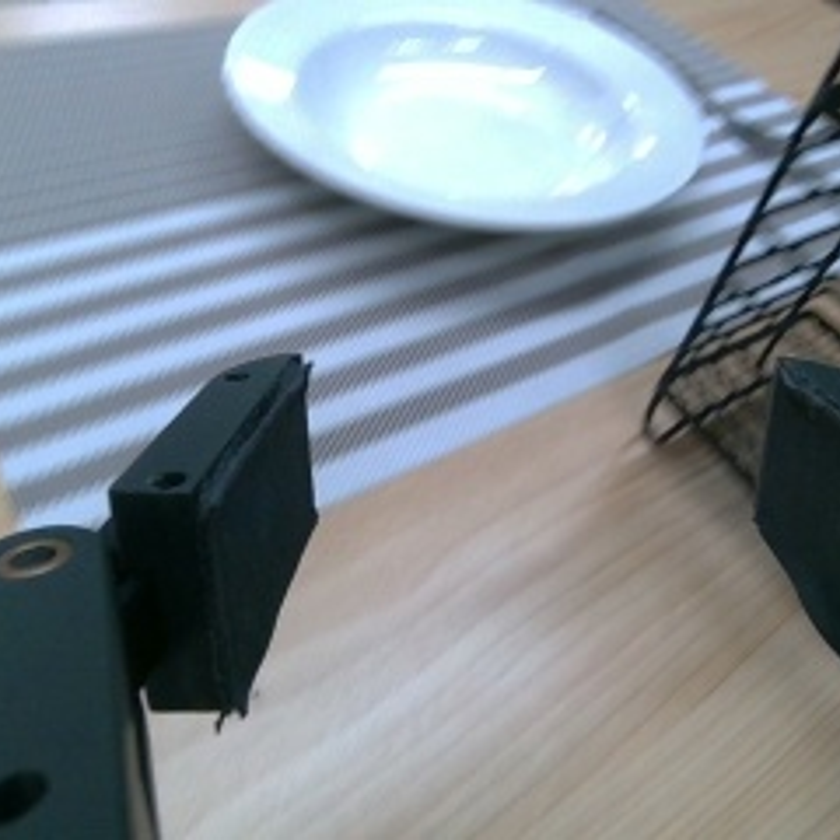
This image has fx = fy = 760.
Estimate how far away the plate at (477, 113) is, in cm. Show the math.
True size ≈ 20.2 cm
Opposite edges: (239, 115), (698, 115)
Apparent size = 698 − 239 = 459 px
Depth = focal length × true size / apparent size = 760 × 20.2 / 459 = 33.4 cm
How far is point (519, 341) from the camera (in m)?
0.284
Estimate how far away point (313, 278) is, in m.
0.288
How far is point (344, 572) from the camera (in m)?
0.214
